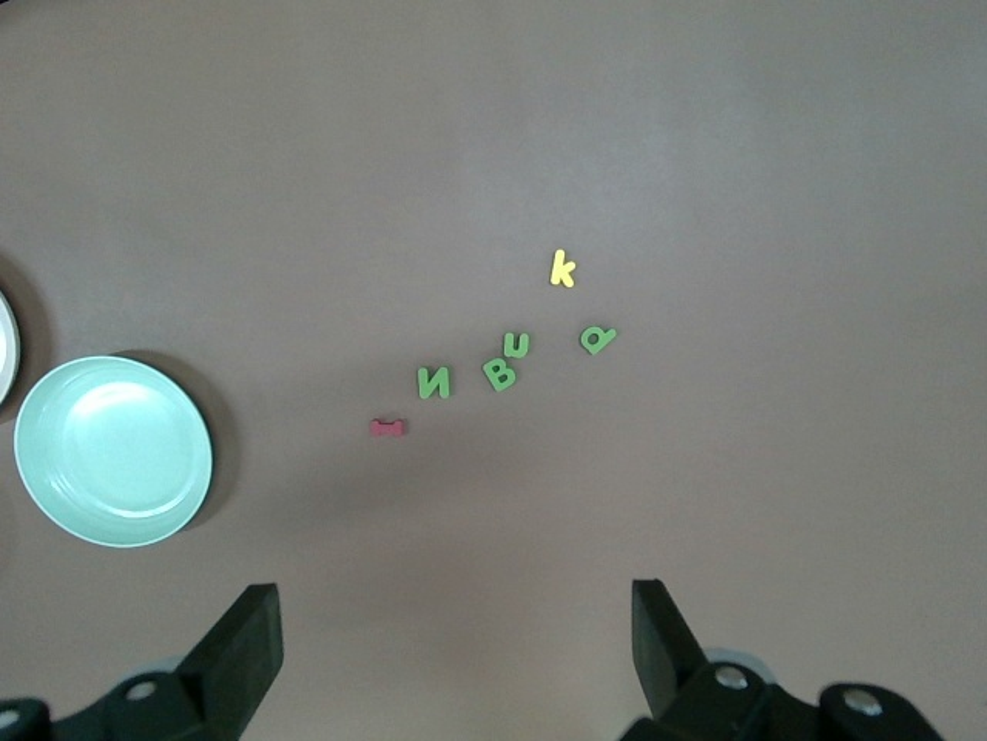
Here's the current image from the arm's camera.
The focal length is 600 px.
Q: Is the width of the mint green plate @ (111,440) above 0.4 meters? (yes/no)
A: No.
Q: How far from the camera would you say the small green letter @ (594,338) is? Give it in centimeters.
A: It's roughly 58.9 centimeters from the lens.
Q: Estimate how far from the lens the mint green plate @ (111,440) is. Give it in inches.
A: It's roughly 24.1 inches from the lens.
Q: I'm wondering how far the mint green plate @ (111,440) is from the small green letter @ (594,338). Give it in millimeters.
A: That's roughly 505 millimeters.
